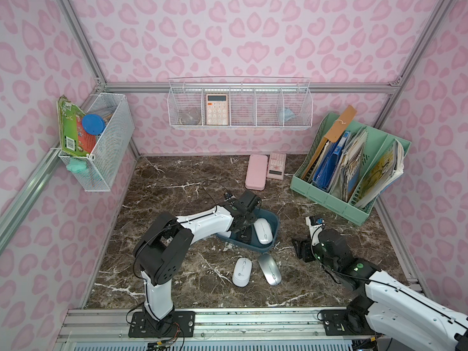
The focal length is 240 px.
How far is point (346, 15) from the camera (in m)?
0.801
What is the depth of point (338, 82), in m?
0.974
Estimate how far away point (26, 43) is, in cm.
63.9
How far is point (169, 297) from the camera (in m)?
0.619
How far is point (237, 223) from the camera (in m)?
0.694
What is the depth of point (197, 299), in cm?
79.9
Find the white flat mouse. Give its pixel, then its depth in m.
(241, 274), 0.824 m
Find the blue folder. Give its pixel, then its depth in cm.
(325, 172), 99.9 cm
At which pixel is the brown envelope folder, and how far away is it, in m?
(348, 114), 0.920 m
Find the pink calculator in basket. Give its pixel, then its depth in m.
(217, 105), 0.960 m
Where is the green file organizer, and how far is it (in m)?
(343, 170), 0.875 m
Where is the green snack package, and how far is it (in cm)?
(74, 140), 70.8 cm
